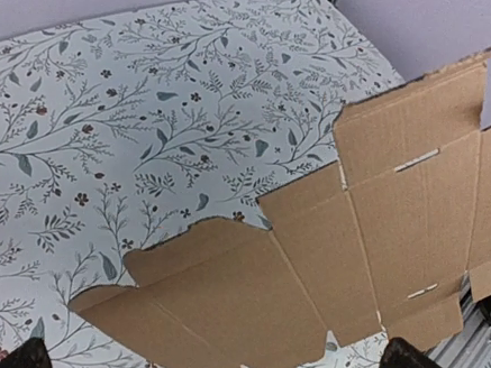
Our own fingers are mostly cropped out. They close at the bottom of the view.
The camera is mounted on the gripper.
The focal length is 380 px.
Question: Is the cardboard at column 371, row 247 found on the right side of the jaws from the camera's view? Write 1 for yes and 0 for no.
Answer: 1

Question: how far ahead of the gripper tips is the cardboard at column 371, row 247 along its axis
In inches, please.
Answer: Looks like 5.1 in.

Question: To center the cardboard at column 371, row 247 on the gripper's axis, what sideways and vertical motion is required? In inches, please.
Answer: The gripper should go 4.0 in to the right and 2.3 in down.

